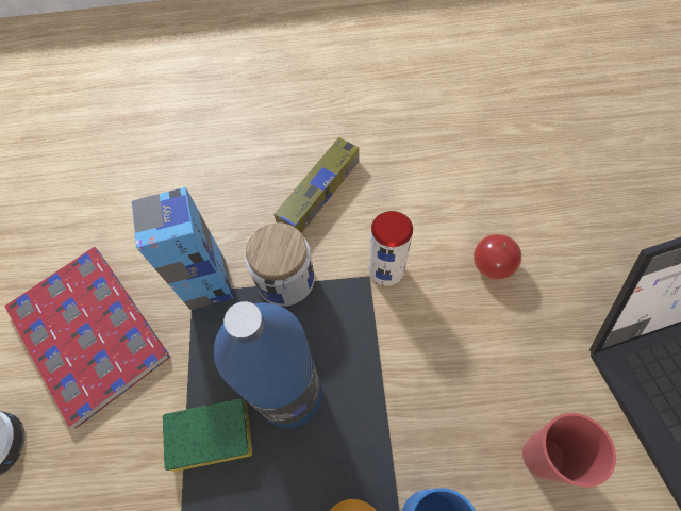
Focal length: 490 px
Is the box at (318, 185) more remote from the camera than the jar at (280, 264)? Yes
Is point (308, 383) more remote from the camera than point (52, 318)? No
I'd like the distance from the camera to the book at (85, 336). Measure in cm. 69.1 cm
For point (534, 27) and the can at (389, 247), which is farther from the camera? Point (534, 27)
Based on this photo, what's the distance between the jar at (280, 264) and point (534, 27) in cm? 72.1 cm
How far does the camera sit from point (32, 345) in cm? 68.7 cm
